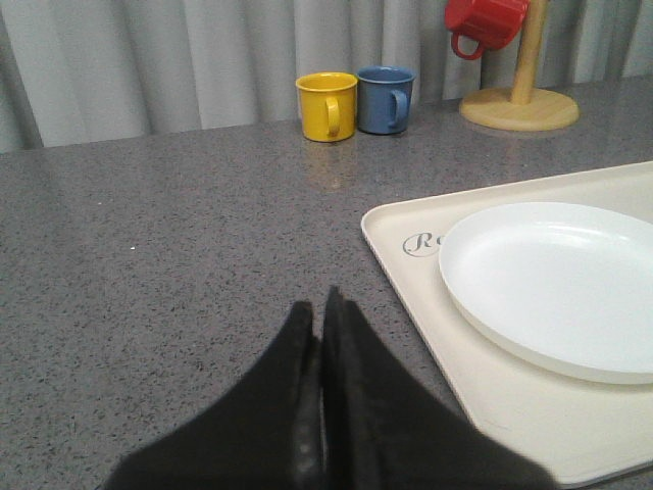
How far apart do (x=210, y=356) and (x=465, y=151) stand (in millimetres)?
384

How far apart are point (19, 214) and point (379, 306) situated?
0.369m

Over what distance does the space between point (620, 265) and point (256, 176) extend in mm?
349

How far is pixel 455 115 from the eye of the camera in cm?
67.8

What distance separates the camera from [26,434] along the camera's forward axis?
0.273 m

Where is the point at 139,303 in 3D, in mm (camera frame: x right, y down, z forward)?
(-136, 59, 365)

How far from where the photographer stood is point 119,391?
29.6 cm

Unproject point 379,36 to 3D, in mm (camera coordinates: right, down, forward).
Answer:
(70, -253, 683)

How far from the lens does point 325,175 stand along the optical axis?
538mm

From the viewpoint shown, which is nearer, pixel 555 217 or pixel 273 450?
pixel 273 450

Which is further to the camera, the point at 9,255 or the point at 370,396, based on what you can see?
the point at 9,255

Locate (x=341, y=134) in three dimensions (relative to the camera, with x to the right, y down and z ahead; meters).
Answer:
(0.017, -0.108, 0.613)

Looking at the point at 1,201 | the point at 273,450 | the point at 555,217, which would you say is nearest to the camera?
the point at 273,450

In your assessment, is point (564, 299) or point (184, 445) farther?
point (564, 299)

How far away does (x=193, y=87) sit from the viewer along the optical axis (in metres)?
0.655

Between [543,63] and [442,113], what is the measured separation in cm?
19.7

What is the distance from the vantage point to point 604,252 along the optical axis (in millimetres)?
386

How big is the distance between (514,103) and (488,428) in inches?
20.00

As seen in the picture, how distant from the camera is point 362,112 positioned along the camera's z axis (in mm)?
627

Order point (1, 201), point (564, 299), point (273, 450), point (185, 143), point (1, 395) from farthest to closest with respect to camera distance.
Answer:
point (185, 143)
point (1, 201)
point (564, 299)
point (1, 395)
point (273, 450)

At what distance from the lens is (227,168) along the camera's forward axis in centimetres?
56.4

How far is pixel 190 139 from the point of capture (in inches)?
25.50

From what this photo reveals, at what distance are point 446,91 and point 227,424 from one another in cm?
73.5
